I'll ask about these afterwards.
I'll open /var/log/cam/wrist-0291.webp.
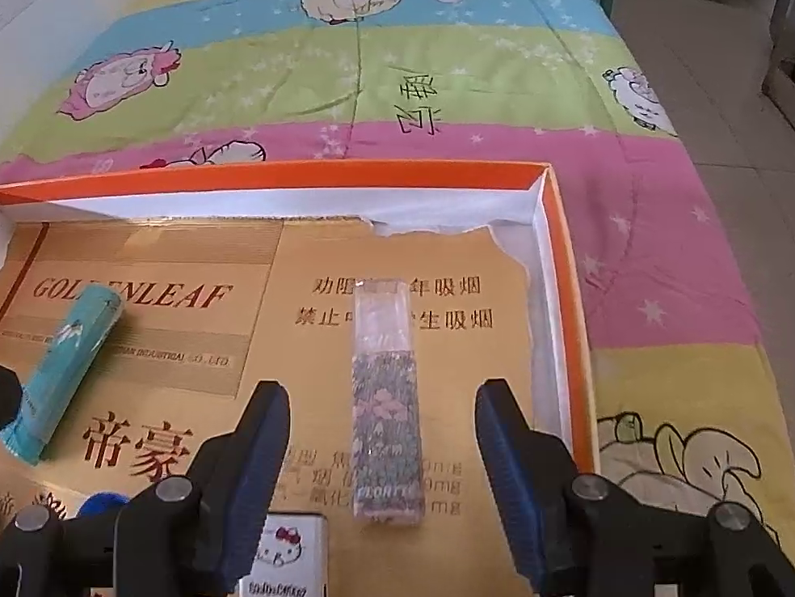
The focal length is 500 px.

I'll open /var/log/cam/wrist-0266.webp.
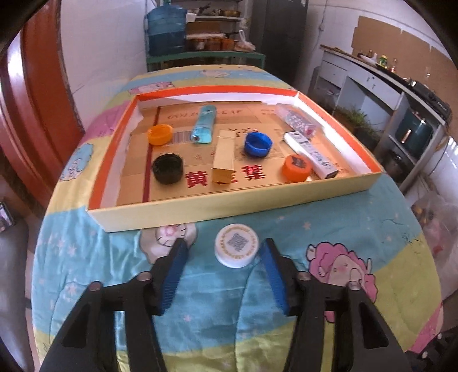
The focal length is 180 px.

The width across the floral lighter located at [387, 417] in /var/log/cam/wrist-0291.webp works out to 1.9 centimeters.
